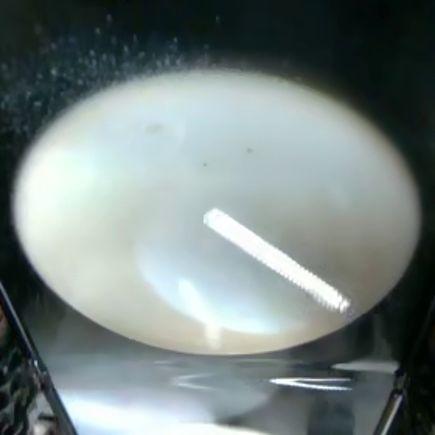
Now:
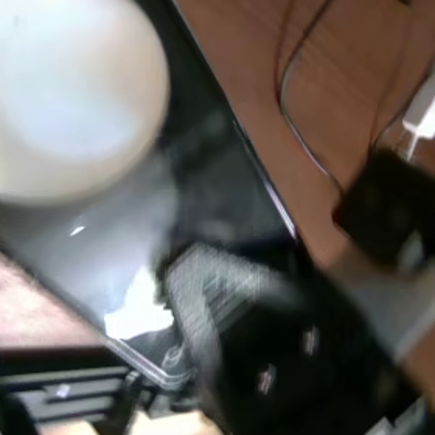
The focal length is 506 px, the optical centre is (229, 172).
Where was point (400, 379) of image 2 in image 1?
out of view
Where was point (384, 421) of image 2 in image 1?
out of view
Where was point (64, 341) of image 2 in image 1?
hidden
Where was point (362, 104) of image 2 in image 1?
out of view
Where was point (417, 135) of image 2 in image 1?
out of view
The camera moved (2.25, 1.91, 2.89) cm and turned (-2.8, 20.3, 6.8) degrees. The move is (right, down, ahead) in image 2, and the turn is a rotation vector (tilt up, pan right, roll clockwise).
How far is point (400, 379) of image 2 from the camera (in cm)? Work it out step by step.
Same point in image 1: out of view, so can't triangulate
Depth by eye ≈ 18.3 cm
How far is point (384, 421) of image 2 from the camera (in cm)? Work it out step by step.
Same point in image 1: out of view, so can't triangulate
Depth by eye ≈ 17.6 cm
